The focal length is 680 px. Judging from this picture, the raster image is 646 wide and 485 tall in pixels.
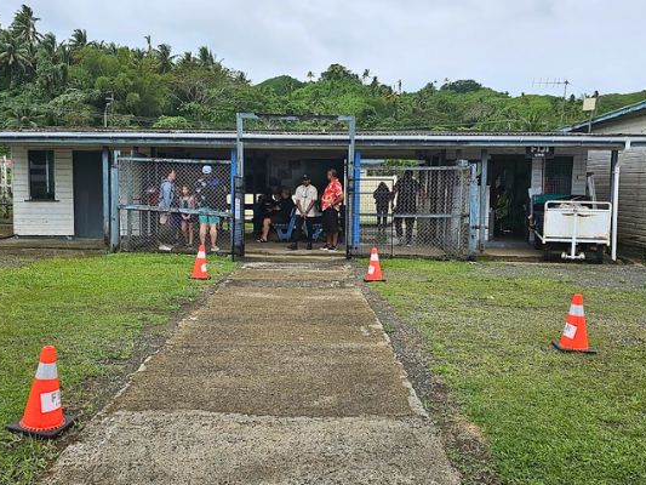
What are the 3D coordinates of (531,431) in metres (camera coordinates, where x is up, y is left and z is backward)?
(-1.11, -1.23, -4.02)

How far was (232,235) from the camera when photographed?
40.9 feet

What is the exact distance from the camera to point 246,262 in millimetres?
12306

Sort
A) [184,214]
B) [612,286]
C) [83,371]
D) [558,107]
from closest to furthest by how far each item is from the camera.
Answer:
[83,371], [612,286], [184,214], [558,107]

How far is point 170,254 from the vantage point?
42.4ft

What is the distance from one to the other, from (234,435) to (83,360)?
2017mm

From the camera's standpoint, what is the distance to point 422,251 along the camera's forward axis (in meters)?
14.1

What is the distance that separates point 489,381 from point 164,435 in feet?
7.93

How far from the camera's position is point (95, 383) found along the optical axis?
191 inches

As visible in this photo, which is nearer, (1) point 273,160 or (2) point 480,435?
(2) point 480,435

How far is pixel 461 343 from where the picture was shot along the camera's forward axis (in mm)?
6218

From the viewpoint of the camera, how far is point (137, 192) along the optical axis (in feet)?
49.3

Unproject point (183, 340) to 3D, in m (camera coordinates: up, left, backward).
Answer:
(-0.90, 1.28, -6.23)

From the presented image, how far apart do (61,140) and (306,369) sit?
1028cm

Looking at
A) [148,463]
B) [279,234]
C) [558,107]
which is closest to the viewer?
[148,463]

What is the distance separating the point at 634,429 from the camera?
4.10m

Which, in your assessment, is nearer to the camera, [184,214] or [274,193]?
[184,214]

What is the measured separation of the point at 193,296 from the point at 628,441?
5.80 m

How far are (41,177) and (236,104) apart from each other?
52254mm

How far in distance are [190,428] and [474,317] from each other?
14.0ft

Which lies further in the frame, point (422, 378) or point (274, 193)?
point (274, 193)

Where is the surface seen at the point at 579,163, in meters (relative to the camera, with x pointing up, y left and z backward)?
(1.85, -5.99, -15.94)

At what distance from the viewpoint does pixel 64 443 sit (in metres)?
3.79
